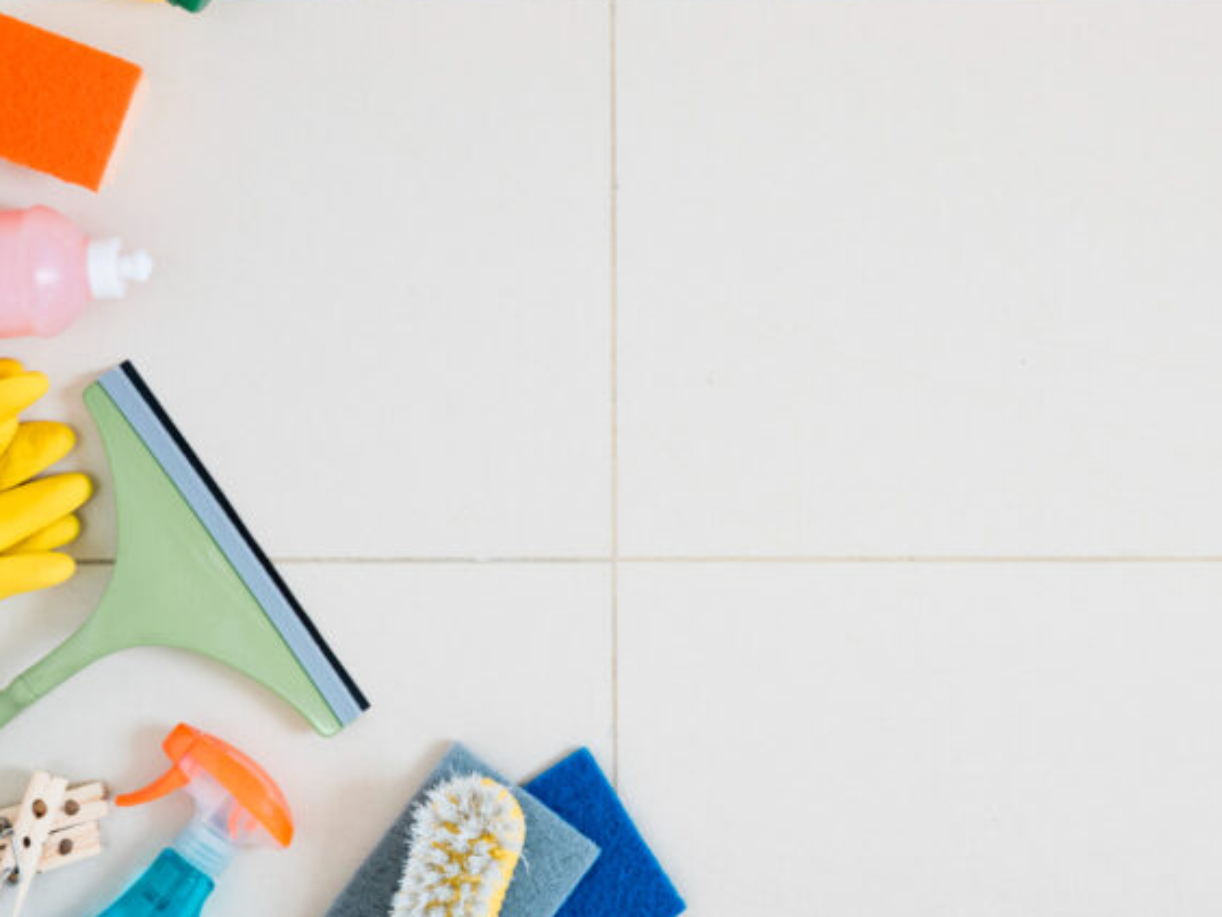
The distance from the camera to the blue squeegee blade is 38.0 inches.
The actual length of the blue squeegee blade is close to 8.8 inches.
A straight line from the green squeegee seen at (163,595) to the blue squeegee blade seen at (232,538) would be 1.8 inches long.
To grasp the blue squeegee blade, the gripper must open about 0.7 inches.
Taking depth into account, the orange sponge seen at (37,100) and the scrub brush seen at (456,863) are 17.9 inches apart.
